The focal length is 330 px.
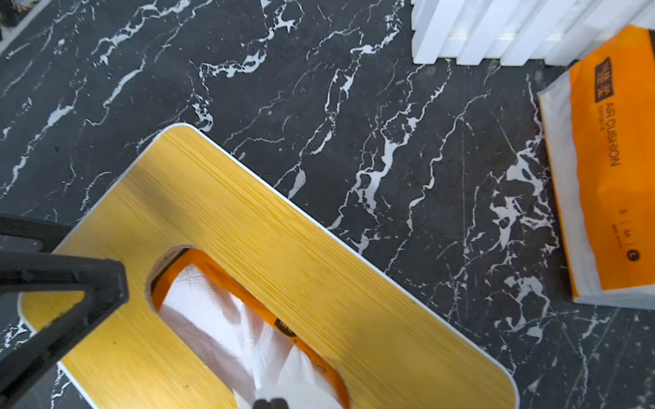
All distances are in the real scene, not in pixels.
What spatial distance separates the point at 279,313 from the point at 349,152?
17.1 centimetres

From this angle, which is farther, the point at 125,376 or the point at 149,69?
the point at 149,69

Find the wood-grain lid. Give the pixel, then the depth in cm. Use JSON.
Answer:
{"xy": [400, 337], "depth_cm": 14.8}

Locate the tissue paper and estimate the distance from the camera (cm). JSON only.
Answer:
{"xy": [213, 318], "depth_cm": 14.9}

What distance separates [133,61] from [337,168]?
0.23 m

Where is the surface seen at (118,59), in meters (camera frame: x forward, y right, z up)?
(0.307, -0.210, 0.136)

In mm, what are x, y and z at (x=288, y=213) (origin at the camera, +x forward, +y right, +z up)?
(165, -21, -5)

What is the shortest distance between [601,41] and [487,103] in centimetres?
8.6

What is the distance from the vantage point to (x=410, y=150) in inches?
11.55

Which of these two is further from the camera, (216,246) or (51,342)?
(216,246)

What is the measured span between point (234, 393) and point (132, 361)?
0.05 metres

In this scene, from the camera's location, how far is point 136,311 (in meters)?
0.14

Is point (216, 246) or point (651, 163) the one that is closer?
point (216, 246)

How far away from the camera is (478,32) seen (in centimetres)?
29.3

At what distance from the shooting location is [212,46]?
1.047 ft

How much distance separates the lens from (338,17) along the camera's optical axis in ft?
1.11

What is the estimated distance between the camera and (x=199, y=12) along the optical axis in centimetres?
33.3

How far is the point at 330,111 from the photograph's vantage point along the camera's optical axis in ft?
0.99

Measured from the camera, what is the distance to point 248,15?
33.5 cm
